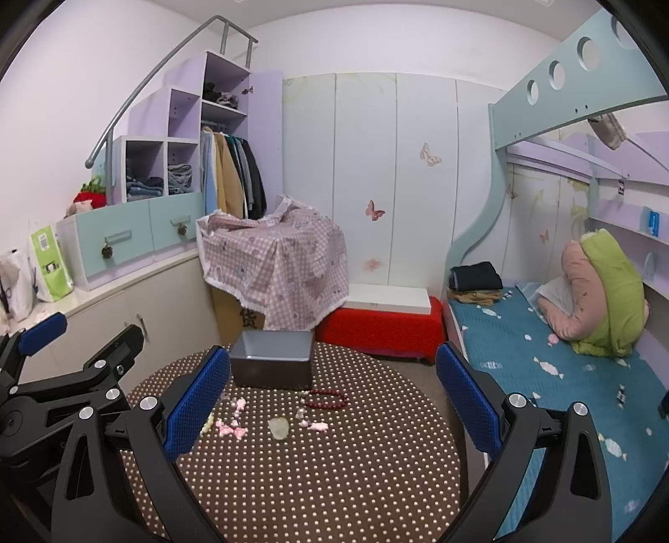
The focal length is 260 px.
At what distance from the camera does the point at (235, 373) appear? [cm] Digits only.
41.5

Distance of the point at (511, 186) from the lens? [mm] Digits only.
1304

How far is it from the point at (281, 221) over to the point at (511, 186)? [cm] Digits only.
154.9

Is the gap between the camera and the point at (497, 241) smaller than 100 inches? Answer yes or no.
yes

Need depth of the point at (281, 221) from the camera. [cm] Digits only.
164.5

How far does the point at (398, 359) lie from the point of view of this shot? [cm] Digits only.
158.5

